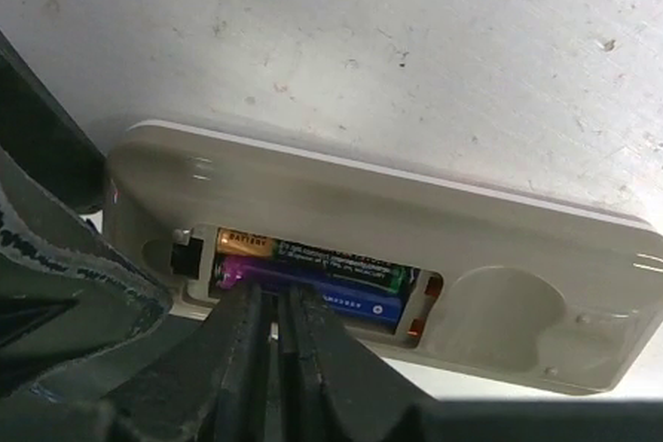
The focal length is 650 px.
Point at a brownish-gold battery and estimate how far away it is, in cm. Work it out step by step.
Position in the image: (240, 243)
Edge pixels: (217, 240), (273, 247)
Apparent size = sqrt((273 - 217)^2 + (247 - 240)^2) = 56 px
True size: about 1.2 cm
Depth = focal length * true size / apparent size = 650 * 1.2 / 56 = 13.9 cm
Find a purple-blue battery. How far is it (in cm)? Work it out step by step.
Position in the image: (361, 305)
Edge pixels: (214, 267), (400, 309)
Apparent size = sqrt((400 - 214)^2 + (309 - 267)^2) = 191 px
True size: about 4.3 cm
Depth = focal length * true size / apparent size = 650 * 4.3 / 191 = 14.6 cm
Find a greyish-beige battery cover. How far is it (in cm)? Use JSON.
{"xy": [546, 292], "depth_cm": 14.1}
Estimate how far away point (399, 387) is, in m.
0.083
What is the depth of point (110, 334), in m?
0.131
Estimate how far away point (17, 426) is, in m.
0.033
